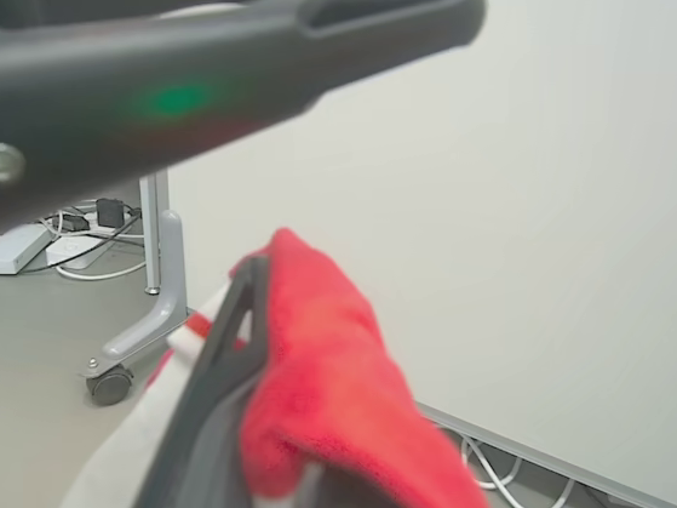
Can you tell me which is farther away, the spot at (x=439, y=187) or the spot at (x=539, y=475)?
A) the spot at (x=539, y=475)
B) the spot at (x=439, y=187)

A

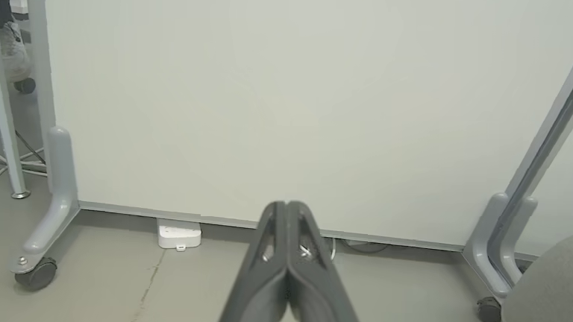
Can you tell me which is farther away, the spot at (x=277, y=100) or the spot at (x=14, y=50)?
A) the spot at (x=14, y=50)
B) the spot at (x=277, y=100)

A

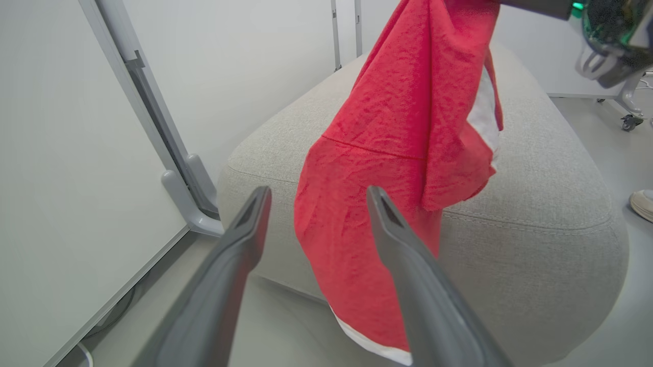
Can you tell me which is farther away, the spot at (x=134, y=289) or the spot at (x=442, y=84)?
A) the spot at (x=134, y=289)
B) the spot at (x=442, y=84)

A

